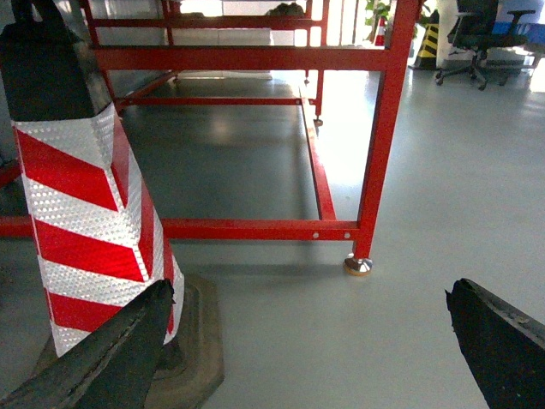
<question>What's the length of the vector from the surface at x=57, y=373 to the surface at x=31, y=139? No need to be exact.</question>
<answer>~49 cm</answer>
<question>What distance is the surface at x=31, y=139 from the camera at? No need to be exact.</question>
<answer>~45 cm</answer>
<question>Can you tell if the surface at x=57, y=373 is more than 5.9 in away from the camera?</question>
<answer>no</answer>
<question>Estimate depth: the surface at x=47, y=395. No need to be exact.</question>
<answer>~6 cm</answer>
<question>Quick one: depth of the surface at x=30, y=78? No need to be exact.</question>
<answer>~43 cm</answer>
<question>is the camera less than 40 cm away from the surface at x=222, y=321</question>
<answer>no</answer>
